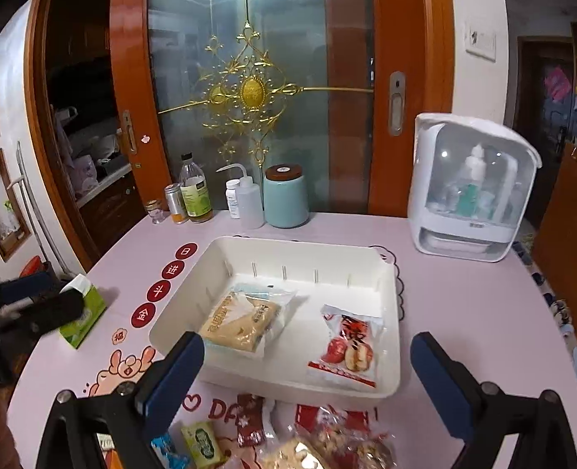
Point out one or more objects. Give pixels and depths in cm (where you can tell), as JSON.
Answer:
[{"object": "green tissue box", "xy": [86, 316]}, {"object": "white tray", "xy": [289, 386], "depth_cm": 22.5}, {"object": "red-and-white snack pack", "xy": [348, 344], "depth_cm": 29.0}]

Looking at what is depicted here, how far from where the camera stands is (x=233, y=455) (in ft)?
0.718

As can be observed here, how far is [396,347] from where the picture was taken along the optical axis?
24.2 cm

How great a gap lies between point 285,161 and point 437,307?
0.509 m

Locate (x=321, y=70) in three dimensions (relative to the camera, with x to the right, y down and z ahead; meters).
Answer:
(0.069, -0.396, 0.519)

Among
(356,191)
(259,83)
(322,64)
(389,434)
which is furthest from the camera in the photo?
(356,191)

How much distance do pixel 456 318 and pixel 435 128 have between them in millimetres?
339

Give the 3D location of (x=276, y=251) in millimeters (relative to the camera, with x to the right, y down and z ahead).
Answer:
(-20, 29, 442)

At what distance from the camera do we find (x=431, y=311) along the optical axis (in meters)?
0.377

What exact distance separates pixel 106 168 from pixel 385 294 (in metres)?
1.716

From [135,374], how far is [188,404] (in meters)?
0.117

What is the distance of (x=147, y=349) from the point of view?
356 millimetres

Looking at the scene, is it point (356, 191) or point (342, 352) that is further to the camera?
point (356, 191)

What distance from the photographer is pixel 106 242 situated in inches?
49.77

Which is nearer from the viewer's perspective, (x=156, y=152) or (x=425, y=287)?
(x=425, y=287)

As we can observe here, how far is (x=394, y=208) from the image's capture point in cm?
65.2

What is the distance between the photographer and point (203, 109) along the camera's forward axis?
621 mm

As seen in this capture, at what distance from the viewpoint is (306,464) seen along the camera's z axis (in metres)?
0.180
